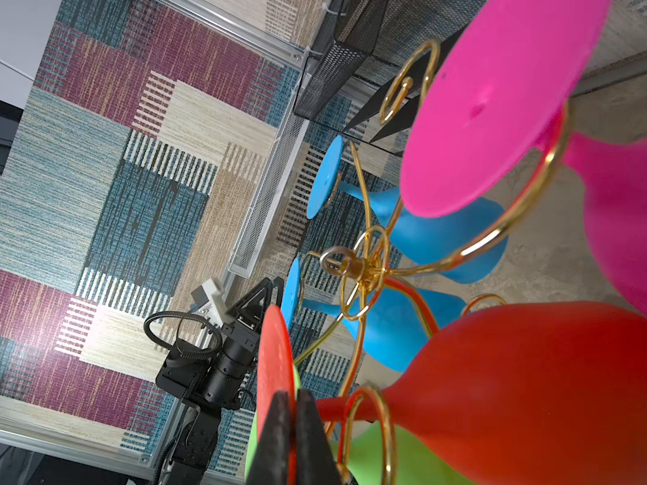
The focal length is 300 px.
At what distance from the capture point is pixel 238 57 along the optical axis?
709 mm

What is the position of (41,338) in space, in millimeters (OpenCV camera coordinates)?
(-674, 214, 657)

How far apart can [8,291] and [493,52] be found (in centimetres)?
95.6

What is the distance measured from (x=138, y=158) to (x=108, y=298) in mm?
327

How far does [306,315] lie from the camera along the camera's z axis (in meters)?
0.834

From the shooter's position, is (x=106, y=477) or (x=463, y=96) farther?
(x=106, y=477)

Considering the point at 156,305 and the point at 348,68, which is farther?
the point at 156,305

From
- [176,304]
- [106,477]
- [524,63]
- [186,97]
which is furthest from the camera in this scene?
[106,477]

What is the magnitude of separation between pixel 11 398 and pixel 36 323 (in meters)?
0.183

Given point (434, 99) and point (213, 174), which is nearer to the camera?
point (434, 99)

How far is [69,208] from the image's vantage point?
0.642 metres

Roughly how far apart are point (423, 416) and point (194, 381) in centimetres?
43.5

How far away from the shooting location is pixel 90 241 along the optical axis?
663 millimetres

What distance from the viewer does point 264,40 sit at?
0.697m

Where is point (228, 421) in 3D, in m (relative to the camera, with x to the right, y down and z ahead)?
(-0.263, 0.455, 0.810)

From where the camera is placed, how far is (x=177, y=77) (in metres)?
0.676

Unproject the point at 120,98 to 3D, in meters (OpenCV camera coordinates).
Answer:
(-0.470, -0.312, 0.647)

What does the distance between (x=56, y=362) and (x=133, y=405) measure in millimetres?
209

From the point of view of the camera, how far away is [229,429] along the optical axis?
81.4cm

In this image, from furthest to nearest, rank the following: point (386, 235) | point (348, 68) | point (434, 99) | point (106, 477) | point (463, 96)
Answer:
point (106, 477), point (348, 68), point (386, 235), point (434, 99), point (463, 96)

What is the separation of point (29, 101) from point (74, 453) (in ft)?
2.552

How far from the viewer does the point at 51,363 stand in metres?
0.670

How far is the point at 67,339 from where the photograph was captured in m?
0.674
